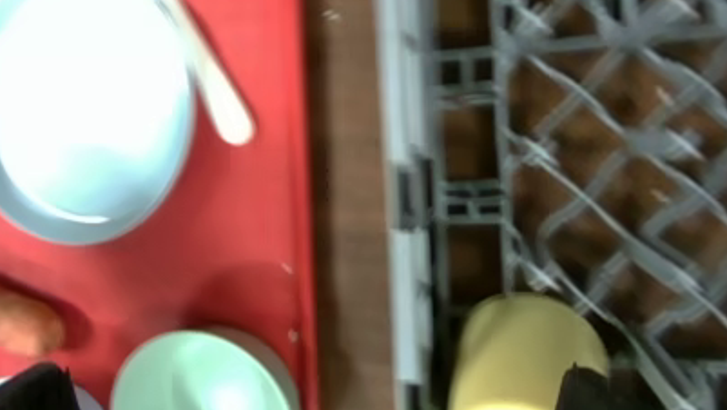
- State how much farther from the camera the surface at (93, 343) is than the surface at (615, 6). In cm, please.
- approximately 9.6 cm
- I'm wondering how far the surface at (42, 49) is from the surface at (635, 312). In cm, please.
- approximately 40.2 cm
- Depth reading at the surface at (635, 312) in cm?
- approximately 33.0 cm
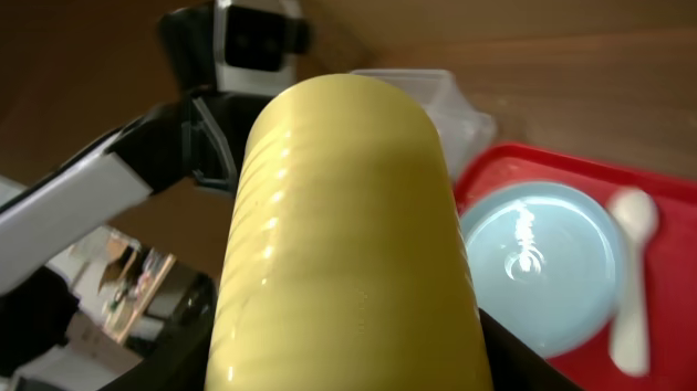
- State how much farther from the camera the surface at (81, 159) is than the surface at (274, 112). In cm, please.
- approximately 21.4 cm
- I'm wondering how far the surface at (521, 213) is from the surface at (661, 146). In cm, please.
- approximately 13.6 cm
- Depth reading at the surface at (440, 92) in cm?
- approximately 44.9 cm
